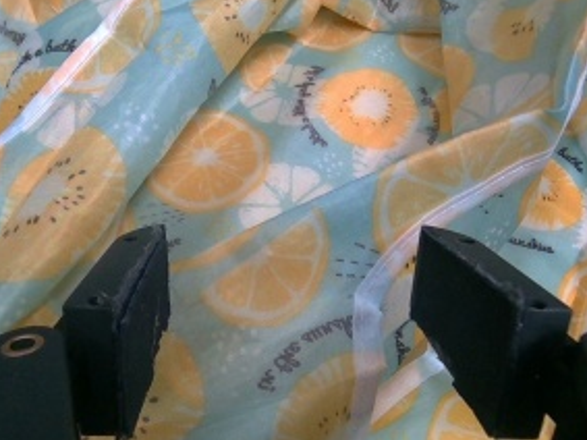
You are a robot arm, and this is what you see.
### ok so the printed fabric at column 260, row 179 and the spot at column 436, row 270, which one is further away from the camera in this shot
the printed fabric at column 260, row 179

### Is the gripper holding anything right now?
No, its jaws are open and nothing is gripped between them.

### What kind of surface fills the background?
Crumpled blue-green fruit-print material

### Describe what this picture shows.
Two black gripper jaws are open in front of a wrinkled, thin blue-green sheet printed with orange and white fruit slices and dark lettering, with pale edging strips running across it.

